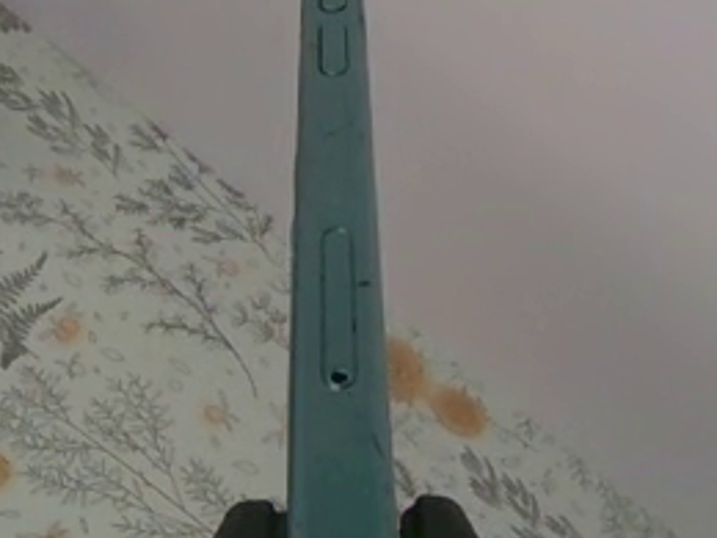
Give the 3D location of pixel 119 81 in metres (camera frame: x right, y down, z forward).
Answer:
(-0.134, -0.106, 0.655)

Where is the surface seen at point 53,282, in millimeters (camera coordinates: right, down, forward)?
(-144, 6, 560)

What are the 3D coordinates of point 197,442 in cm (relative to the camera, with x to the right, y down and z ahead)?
(-7.2, 7.6, 53.6)

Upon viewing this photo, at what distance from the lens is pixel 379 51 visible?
1.815 ft

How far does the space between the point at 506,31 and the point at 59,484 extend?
10.62 inches

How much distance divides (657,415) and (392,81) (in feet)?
0.671

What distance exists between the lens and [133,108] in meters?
0.655

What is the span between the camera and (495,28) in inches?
20.32

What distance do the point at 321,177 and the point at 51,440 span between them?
0.419m

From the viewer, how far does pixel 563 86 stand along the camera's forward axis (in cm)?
51.4

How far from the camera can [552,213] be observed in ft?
1.811

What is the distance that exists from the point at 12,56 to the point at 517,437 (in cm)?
34.0

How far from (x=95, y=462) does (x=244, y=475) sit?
0.067 meters

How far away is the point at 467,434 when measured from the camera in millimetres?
600

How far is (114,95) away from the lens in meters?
0.655

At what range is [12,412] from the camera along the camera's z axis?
0.509 meters

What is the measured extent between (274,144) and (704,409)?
24.9 cm

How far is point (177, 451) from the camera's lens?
20.85 inches
